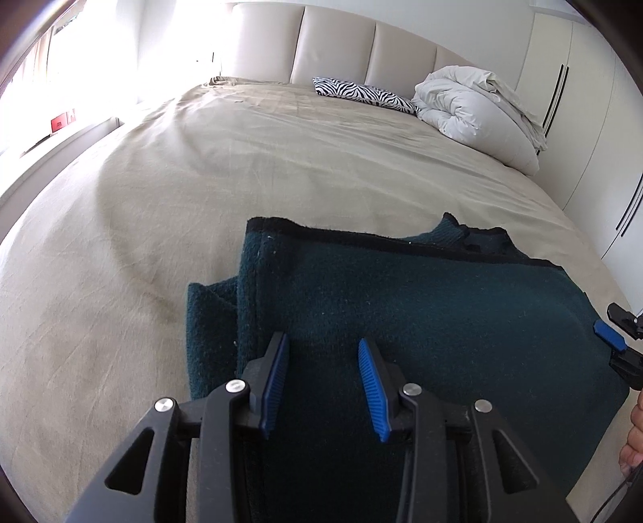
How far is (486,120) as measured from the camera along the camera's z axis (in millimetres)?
694

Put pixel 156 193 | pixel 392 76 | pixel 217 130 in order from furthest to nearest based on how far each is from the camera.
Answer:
pixel 392 76 > pixel 217 130 > pixel 156 193

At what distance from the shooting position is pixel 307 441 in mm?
88

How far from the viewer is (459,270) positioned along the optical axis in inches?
7.29

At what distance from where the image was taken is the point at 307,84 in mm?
1137

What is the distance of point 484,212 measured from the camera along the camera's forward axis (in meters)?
0.33

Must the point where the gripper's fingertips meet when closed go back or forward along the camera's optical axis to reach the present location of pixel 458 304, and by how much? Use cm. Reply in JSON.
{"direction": "forward", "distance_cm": 2.8}

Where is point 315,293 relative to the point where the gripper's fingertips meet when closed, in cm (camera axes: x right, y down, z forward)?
(-0.3, -2.7, 0.7)

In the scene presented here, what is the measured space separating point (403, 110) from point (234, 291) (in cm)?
142.4

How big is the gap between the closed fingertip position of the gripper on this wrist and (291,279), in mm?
39

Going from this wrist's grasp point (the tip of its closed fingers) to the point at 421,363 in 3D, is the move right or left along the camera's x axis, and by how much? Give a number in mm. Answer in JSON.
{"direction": "right", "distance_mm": 55}

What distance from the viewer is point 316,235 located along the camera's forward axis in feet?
0.53

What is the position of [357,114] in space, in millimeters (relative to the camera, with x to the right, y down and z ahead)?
(119, -564, 698)

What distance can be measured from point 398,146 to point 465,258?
39.0 centimetres

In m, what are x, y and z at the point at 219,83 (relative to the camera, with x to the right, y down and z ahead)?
(-0.578, -1.100, 0.968)

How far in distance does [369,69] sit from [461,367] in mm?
1712

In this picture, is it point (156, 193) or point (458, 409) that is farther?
point (156, 193)

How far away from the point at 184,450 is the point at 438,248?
20.9cm

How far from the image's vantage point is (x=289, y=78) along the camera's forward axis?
1.11 metres

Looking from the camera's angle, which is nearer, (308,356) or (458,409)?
(458,409)

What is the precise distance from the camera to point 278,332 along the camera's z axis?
0.11 m

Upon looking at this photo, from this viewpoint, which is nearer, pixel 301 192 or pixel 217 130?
pixel 301 192

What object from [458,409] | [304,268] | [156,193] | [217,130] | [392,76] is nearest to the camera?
[458,409]

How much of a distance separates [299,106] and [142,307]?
2.520ft

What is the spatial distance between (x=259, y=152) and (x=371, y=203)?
0.16 metres

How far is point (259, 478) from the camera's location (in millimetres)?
73

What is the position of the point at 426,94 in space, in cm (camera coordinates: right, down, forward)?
(53.3, -94.5, 90.9)
